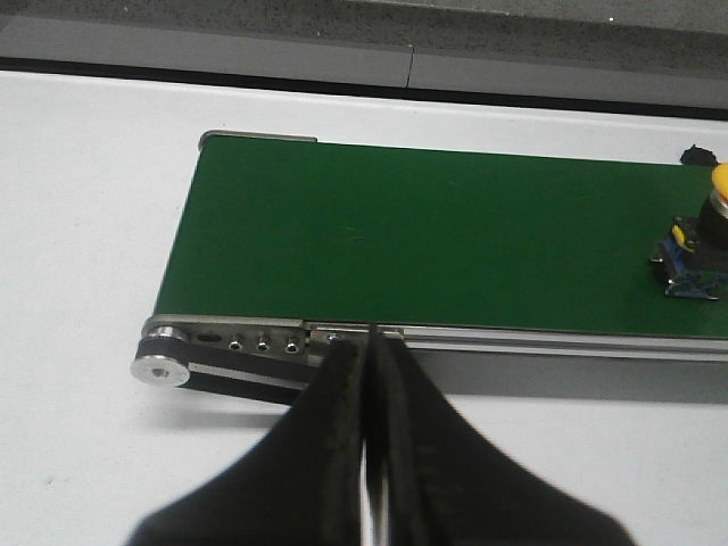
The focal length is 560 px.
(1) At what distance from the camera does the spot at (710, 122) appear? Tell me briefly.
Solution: 578 millimeters, roughly.
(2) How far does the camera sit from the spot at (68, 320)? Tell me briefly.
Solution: Looks like 353 millimeters.
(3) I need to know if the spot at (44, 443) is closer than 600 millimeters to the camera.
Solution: Yes.
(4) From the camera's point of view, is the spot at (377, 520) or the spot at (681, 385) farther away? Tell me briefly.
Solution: Farther: the spot at (681, 385)
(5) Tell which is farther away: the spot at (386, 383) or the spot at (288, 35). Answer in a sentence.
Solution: I'd go with the spot at (288, 35).
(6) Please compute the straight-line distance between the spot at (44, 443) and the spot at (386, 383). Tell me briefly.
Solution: Estimated: 279 millimeters.
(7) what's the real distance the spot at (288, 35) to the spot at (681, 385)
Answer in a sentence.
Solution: My estimate is 420 millimeters.
